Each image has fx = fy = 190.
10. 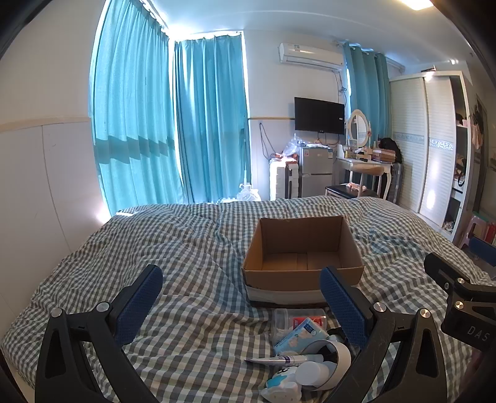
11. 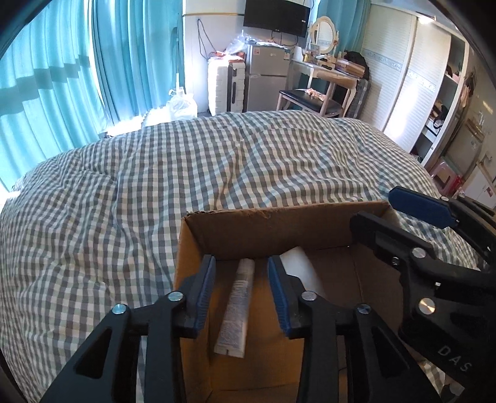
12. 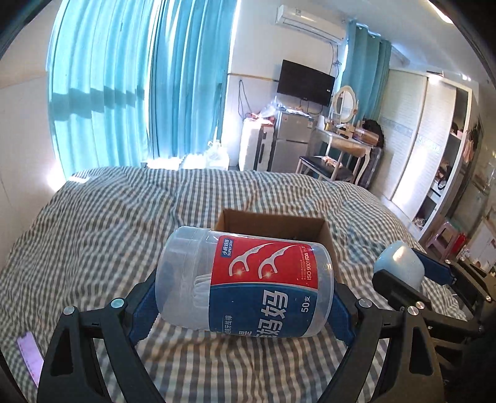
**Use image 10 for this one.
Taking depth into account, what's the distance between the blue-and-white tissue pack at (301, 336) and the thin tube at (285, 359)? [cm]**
About 4.7 centimetres.

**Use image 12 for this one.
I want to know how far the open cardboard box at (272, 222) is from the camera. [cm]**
About 38.7 centimetres from the camera.

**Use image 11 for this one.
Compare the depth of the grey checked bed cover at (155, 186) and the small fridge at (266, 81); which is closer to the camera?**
The grey checked bed cover is nearer the lens.

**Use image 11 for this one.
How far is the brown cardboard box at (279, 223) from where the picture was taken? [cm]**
Maybe 17.8 centimetres.

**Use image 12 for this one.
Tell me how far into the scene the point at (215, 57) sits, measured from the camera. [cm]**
It's about 165.7 centimetres away.

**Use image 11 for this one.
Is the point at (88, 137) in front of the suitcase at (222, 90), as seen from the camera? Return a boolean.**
true

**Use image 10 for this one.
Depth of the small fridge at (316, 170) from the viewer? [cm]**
It's about 203.6 centimetres away.

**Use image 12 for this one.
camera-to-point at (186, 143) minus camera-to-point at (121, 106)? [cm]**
About 109.4 centimetres.

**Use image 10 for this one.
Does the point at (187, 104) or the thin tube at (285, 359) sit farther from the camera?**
It's the point at (187, 104).

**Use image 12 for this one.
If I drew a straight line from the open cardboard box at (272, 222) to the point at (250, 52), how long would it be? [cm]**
Roughly 219.7 centimetres in a straight line.

